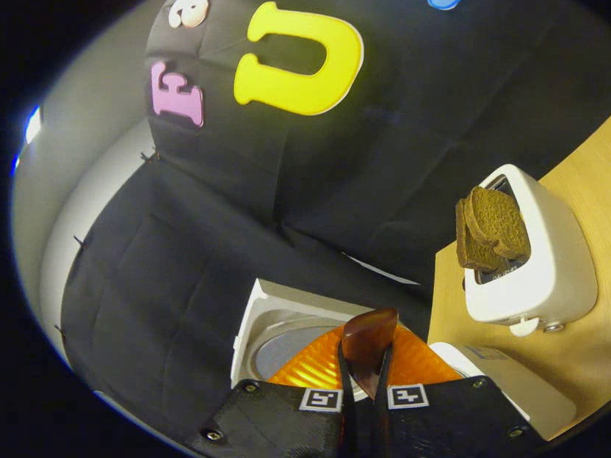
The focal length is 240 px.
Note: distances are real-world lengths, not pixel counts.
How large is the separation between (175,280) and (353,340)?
92.9cm

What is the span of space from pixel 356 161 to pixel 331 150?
68 millimetres

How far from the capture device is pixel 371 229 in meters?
0.694

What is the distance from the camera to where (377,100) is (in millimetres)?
400

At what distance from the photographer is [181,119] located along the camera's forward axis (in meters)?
0.635

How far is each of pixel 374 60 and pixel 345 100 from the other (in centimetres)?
12.0

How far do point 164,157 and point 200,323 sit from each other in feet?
2.506

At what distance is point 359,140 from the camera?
49.2 cm

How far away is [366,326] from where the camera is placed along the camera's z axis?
87 mm

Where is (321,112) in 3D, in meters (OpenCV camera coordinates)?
(0.022, -0.296, 0.474)

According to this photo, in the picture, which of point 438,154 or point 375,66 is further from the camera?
point 438,154

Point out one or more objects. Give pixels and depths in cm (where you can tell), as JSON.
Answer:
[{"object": "handle", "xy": [368, 340], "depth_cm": 8.7}, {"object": "white toaster", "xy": [534, 277]}]

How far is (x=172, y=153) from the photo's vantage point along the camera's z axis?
77.1cm

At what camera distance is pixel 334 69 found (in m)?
0.378

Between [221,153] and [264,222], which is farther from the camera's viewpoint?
[264,222]

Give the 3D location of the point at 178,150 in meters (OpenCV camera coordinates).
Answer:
(-0.488, -0.315, 0.742)

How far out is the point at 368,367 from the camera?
0.088 metres

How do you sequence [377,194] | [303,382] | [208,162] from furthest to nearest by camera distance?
1. [208,162]
2. [377,194]
3. [303,382]
